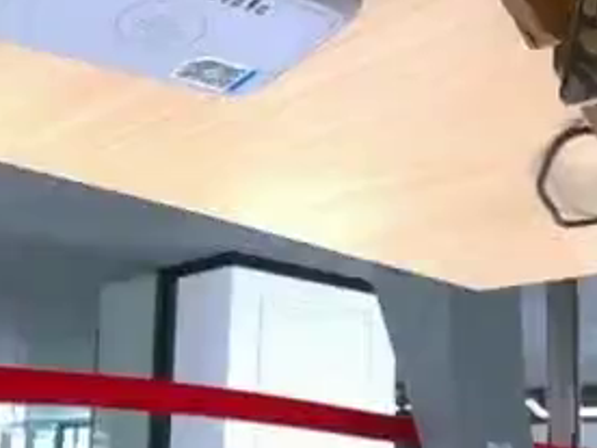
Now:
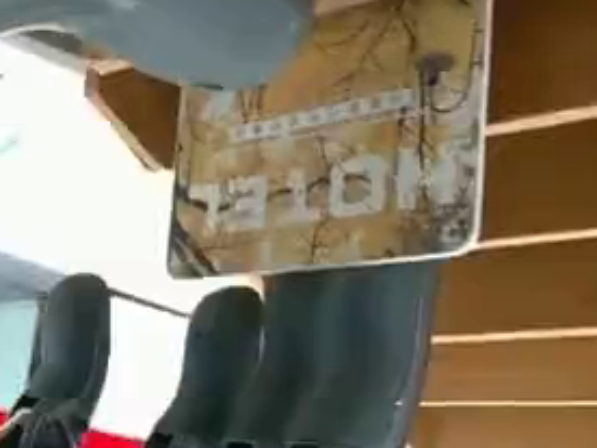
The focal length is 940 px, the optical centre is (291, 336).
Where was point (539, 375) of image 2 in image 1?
out of view
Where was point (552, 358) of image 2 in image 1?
out of view
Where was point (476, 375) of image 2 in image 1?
out of view
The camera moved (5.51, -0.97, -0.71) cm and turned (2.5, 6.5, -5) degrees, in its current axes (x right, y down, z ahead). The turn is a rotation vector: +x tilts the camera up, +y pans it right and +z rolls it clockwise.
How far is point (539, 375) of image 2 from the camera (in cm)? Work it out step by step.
Match in image 1: out of view, so can't triangulate
Estimated depth ≈ 19.8 cm
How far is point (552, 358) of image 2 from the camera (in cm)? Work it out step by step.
Match in image 1: out of view, so can't triangulate
Estimated depth ≈ 19.8 cm
